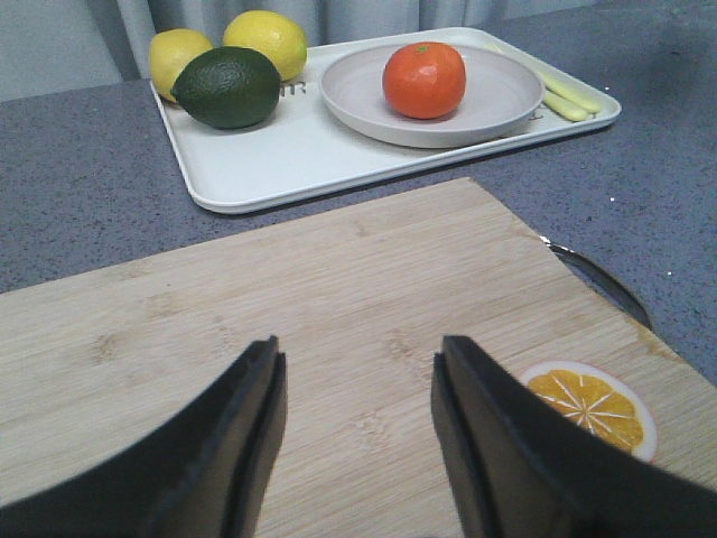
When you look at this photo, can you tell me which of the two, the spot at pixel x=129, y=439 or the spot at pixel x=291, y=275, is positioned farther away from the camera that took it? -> The spot at pixel x=291, y=275
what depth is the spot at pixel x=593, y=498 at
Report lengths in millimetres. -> ~63 mm
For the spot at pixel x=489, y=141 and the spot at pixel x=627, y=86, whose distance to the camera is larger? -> The spot at pixel x=627, y=86
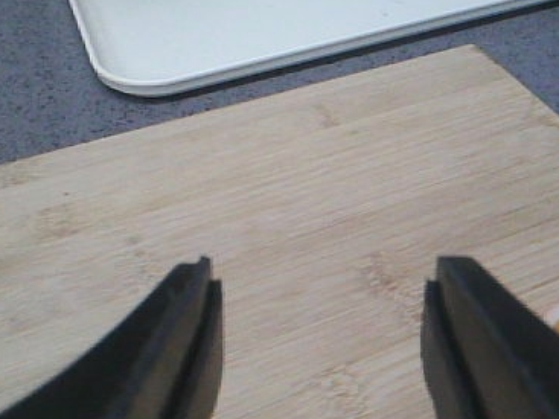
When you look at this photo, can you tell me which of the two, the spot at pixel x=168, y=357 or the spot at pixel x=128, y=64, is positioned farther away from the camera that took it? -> The spot at pixel x=128, y=64
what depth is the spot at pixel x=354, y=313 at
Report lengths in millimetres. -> ~264 mm
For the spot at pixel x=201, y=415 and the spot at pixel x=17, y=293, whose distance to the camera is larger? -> The spot at pixel x=17, y=293
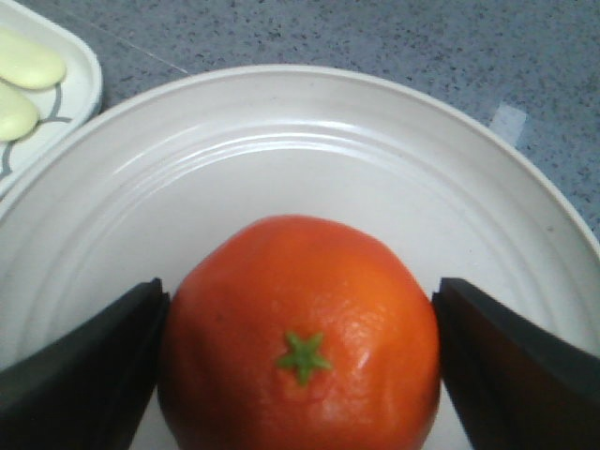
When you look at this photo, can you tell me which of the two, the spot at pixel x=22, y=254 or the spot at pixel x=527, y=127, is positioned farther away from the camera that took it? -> The spot at pixel x=527, y=127
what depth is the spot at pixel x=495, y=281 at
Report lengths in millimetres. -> ~161 mm
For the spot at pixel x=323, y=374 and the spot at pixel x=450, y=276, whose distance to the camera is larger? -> The spot at pixel x=450, y=276
